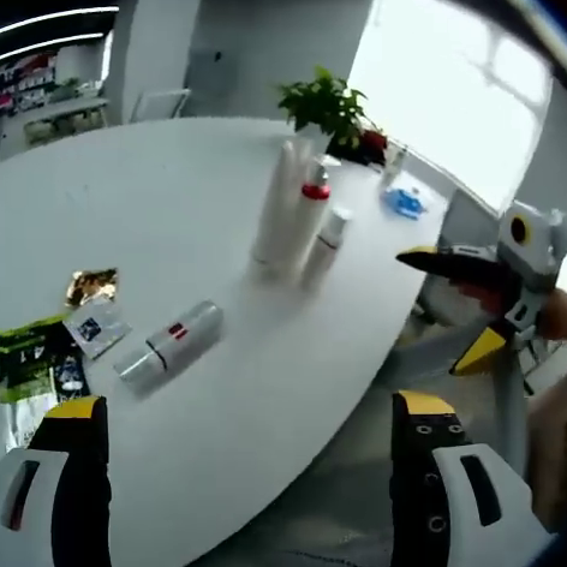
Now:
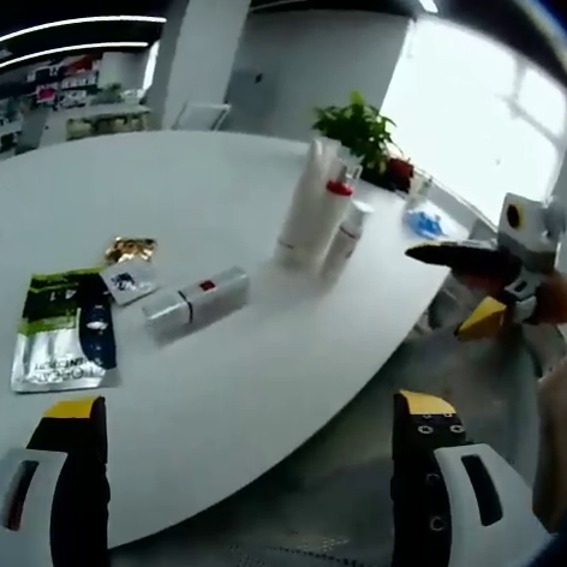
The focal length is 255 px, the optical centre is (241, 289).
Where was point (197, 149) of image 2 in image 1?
[157, 144]
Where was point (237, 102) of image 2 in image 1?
[197, 85]
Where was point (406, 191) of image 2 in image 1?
[381, 164]
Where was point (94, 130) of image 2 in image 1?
[54, 129]
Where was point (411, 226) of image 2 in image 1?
[390, 205]
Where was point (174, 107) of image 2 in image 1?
[131, 99]
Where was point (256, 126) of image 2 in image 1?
[219, 106]
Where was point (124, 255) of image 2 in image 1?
[85, 295]
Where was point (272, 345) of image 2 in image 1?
[254, 381]
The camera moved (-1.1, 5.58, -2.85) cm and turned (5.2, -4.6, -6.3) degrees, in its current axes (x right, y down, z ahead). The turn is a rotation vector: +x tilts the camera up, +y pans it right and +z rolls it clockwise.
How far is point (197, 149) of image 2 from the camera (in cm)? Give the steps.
Same point in image 1: (157, 144)
Lens distortion: too large to triangulate
Estimated depth ~ 75.3 cm
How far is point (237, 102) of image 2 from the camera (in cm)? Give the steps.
Same point in image 1: (197, 85)
Lens distortion: too large to triangulate
Estimated depth ~ 260.9 cm
